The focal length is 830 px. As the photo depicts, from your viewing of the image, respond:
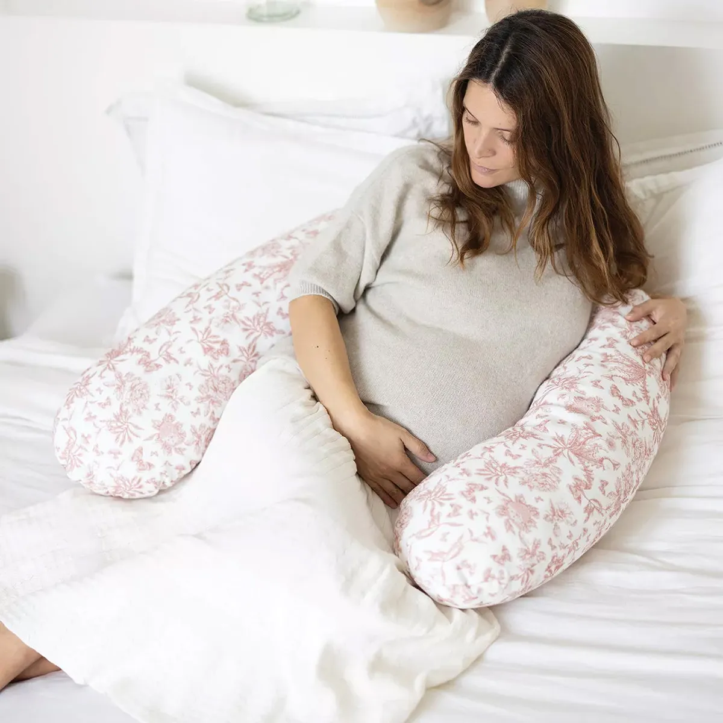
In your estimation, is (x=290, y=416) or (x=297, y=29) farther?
(x=297, y=29)

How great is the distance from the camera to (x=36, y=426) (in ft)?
4.28

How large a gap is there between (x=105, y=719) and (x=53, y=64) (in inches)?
50.4

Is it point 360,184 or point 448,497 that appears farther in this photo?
point 360,184

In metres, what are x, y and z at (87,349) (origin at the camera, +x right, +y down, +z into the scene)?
(-0.49, -0.02, 1.47)

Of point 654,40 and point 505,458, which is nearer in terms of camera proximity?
point 505,458

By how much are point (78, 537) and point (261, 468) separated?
0.25 m

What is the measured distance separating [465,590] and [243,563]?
0.25 metres

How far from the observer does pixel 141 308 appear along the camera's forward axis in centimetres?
149

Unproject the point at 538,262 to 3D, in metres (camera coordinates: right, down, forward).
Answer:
(0.26, -0.15, 1.22)

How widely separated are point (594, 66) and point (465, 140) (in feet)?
0.65

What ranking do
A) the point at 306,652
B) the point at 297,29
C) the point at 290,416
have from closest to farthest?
1. the point at 306,652
2. the point at 290,416
3. the point at 297,29

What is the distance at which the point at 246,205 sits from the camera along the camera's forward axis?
4.83 ft

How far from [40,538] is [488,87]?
0.82m

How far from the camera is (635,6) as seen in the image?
1.56 metres

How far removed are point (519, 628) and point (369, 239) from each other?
0.57 meters

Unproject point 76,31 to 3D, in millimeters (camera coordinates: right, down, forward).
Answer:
(-548, -635, 1592)

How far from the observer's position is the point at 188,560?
3.00ft

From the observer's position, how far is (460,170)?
3.94 ft

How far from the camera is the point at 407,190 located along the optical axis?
4.00ft

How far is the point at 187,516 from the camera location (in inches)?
42.3

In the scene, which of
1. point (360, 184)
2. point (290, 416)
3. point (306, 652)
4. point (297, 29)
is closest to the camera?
point (306, 652)

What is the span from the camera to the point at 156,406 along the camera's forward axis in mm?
1122
